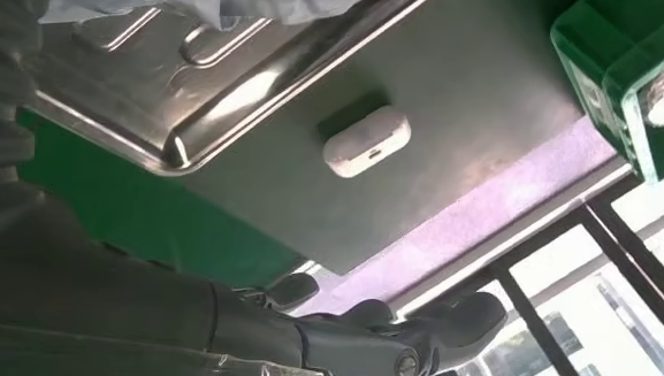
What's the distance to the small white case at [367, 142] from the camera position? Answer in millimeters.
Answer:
approx. 459 mm
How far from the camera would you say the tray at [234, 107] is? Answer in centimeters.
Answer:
approx. 30.3 cm
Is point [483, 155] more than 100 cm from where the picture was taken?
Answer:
no
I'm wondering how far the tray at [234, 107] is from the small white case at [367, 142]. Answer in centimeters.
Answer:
approx. 18.2 cm
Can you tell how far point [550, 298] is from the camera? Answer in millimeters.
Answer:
approx. 2507 mm
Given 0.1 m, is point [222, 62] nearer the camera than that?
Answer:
no
